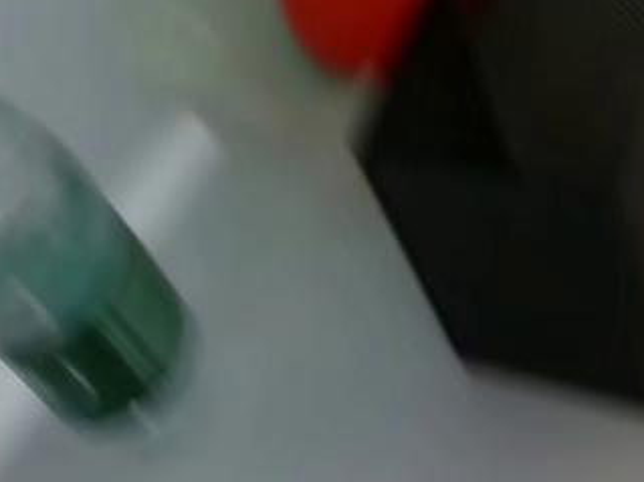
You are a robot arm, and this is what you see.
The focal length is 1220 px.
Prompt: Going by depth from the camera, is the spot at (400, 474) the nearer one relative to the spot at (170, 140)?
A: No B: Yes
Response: B: Yes

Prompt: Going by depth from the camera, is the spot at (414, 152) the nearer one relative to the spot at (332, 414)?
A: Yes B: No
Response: A: Yes

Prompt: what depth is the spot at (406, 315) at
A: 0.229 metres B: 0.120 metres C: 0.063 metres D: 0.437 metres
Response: D: 0.437 metres

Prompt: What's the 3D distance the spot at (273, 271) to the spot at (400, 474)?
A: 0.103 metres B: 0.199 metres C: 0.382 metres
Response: A: 0.103 metres

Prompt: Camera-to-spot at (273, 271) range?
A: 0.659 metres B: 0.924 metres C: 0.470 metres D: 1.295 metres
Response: C: 0.470 metres

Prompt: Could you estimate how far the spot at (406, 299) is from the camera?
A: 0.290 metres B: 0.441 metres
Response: B: 0.441 metres

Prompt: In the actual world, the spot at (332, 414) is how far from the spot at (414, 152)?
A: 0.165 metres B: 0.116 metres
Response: B: 0.116 metres

